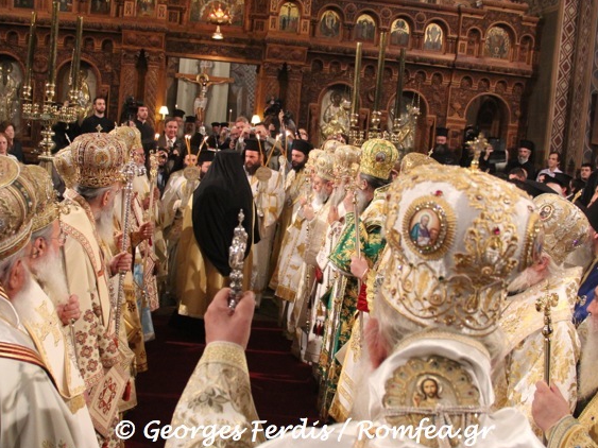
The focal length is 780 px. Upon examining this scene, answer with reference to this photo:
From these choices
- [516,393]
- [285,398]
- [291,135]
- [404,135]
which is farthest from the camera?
[291,135]

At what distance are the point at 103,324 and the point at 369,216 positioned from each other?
1675mm

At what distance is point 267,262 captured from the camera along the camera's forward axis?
9288 mm

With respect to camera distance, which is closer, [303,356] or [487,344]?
[487,344]

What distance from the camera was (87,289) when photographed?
11.7 feet

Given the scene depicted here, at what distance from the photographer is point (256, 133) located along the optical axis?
973 centimetres

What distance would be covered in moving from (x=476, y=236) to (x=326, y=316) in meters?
4.55

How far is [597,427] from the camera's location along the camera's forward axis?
2.29 meters

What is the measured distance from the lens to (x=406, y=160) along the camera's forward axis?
200 inches

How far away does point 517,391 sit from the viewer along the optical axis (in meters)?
2.65

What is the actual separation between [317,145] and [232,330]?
1328 centimetres

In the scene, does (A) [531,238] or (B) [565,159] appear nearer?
(A) [531,238]

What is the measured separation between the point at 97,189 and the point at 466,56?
1222 centimetres

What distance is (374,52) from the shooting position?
47.9ft

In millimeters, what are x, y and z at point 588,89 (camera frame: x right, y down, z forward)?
(5423, -2513, 14530)

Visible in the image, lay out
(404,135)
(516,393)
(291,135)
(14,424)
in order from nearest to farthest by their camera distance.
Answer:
(14,424), (516,393), (404,135), (291,135)

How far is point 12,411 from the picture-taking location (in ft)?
6.38

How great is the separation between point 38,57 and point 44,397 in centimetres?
1328

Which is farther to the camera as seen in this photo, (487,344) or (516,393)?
(516,393)

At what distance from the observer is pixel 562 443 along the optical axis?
2.14 metres

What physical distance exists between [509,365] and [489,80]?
13343mm

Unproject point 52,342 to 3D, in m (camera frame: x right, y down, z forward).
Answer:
(-0.78, 0.37, 2.48)

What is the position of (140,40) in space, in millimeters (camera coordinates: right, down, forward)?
(-2842, -3291, 13985)
